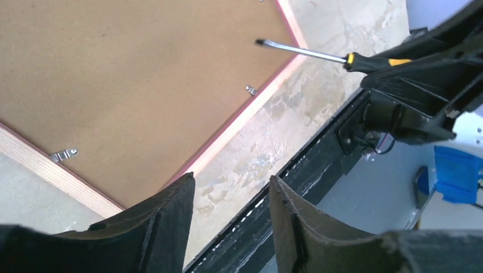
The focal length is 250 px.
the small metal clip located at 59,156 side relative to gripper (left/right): left
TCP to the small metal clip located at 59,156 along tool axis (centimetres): 6
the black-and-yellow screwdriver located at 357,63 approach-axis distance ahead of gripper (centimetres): 14
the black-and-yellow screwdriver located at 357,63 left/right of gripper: right
